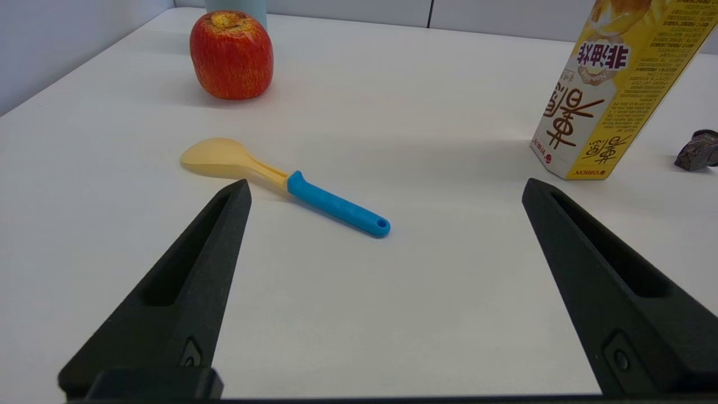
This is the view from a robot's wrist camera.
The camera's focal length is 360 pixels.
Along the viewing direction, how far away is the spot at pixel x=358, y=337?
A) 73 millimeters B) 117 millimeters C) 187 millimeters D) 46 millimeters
C)
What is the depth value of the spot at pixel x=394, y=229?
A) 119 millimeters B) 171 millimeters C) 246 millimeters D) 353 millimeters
C)
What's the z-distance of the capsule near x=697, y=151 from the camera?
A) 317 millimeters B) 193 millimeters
A)
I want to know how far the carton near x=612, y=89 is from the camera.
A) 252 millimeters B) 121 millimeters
A)
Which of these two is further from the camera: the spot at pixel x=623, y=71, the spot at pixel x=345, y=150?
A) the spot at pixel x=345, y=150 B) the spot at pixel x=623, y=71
A)
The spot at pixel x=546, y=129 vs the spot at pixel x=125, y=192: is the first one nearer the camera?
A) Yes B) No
B)
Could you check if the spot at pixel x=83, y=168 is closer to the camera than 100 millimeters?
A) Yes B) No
B)
